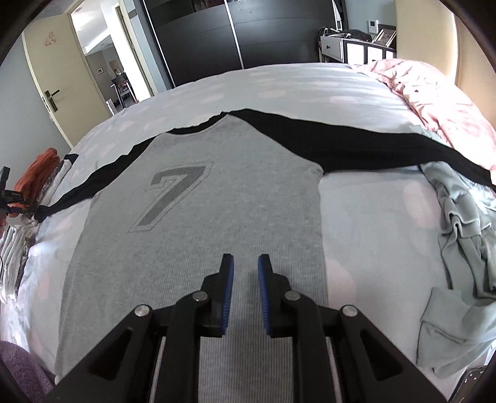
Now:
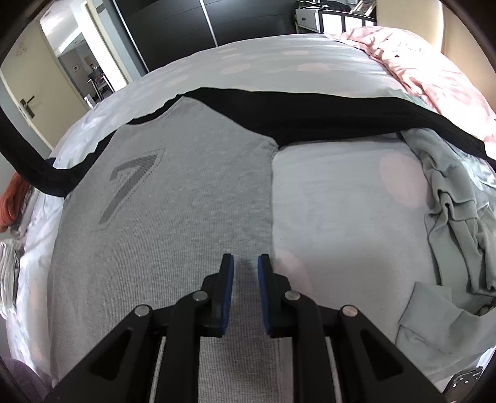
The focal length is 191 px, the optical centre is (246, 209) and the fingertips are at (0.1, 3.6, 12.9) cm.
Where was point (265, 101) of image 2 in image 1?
[308, 130]
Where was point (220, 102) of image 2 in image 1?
[266, 126]
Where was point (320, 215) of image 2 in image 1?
[359, 232]
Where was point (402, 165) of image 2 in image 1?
[421, 193]
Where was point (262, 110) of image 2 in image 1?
[306, 138]
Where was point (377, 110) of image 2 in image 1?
[400, 144]
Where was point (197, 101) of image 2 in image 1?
[242, 121]
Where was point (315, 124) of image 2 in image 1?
[352, 155]
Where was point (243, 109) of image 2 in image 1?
[288, 135]
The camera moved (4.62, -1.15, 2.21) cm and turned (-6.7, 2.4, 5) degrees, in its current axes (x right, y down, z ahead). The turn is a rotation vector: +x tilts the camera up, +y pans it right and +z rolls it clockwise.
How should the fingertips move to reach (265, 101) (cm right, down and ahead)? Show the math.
Same point in image 1: (308, 130)
Lens distortion: too large to triangulate
Depth by eye ≈ 23.1 cm
Right of the camera ≈ 2.7 cm
Down from the camera ≈ -14.8 cm
From the fingertips = (right, down, depth) − fingertips = (2.7, -14.8, 23.1) − (0.1, 3.6, 12.9) = (2.6, -18.4, 10.2) cm
Is that point where the fingertips would close? no
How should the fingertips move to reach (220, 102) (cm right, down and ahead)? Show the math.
Same point in image 1: (266, 126)
Lens distortion: too large to triangulate
Depth by eye ≈ 24.9 cm
Right of the camera ≈ -3.8 cm
Down from the camera ≈ -15.8 cm
From the fingertips = (right, down, depth) − fingertips = (-3.8, -15.8, 24.9) − (0.1, 3.6, 12.9) = (-3.9, -19.4, 12.0) cm
Is that point where the fingertips would close? no
